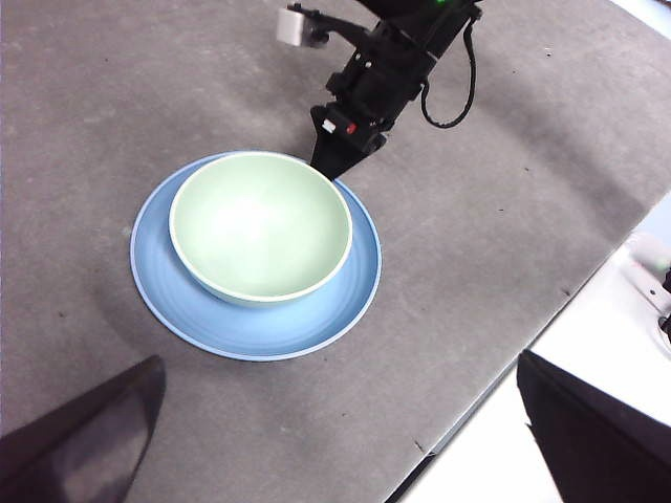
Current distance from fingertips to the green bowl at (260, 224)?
0.313 m
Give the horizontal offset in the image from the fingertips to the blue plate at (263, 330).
left by 0.063 m
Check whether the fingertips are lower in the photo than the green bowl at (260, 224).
yes
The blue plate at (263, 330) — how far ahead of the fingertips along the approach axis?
0.221 m
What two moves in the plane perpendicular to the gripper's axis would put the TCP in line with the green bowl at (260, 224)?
left by 0.075 m, then down by 0.054 m
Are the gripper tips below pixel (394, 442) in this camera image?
no
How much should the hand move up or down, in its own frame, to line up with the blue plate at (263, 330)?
down by 0.116 m
